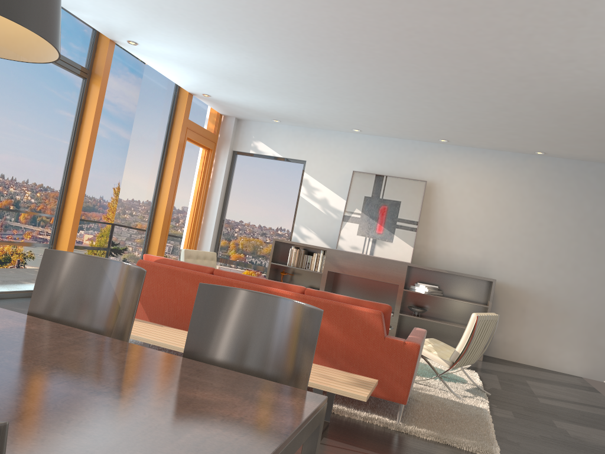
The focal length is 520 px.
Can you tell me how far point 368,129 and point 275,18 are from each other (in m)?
3.83

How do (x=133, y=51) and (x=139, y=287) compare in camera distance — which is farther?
(x=133, y=51)

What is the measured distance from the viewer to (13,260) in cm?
570

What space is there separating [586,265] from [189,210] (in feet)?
20.7

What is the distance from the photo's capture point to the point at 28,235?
584 centimetres

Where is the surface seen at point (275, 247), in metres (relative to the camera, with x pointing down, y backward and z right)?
(0.40, -8.38, -0.44)

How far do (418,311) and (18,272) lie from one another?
528 centimetres

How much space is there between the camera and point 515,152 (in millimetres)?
8087

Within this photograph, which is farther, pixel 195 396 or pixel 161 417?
pixel 195 396

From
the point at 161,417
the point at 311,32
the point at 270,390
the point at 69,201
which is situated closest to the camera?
the point at 161,417

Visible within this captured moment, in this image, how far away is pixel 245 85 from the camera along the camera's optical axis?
718 centimetres

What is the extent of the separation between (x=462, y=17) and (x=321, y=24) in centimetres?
126

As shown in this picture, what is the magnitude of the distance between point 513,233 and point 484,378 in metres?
2.73

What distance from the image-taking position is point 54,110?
5891mm

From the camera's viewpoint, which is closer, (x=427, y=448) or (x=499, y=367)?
(x=427, y=448)

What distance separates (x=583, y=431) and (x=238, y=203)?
6.39m

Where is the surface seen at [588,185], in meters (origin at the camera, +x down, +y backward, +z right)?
(-0.55, -7.80, 4.25)

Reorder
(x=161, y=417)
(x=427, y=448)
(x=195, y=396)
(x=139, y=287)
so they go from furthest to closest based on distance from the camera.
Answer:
1. (x=427, y=448)
2. (x=139, y=287)
3. (x=195, y=396)
4. (x=161, y=417)

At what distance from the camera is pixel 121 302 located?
208 cm

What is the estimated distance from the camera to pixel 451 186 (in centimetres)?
833

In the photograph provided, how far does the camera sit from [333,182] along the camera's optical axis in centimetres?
887

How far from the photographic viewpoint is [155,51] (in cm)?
643

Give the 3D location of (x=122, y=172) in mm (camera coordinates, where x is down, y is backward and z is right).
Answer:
(-691, -7230, -2483)
